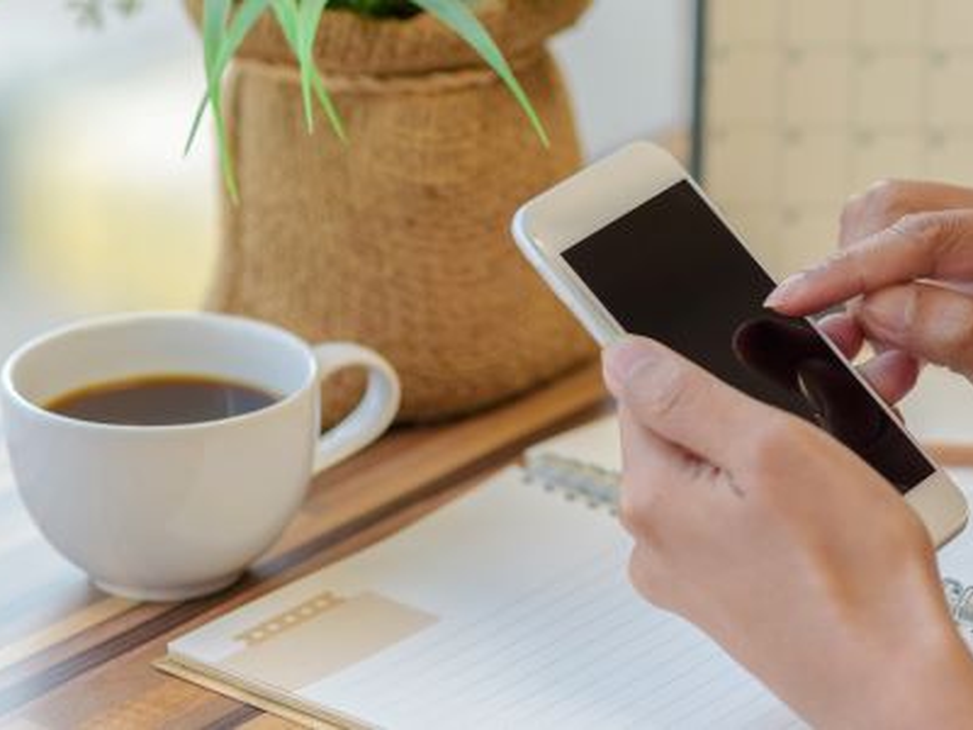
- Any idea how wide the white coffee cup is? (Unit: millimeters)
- It measures about 104 millimetres.
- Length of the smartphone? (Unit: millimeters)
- Roughly 138 millimetres.
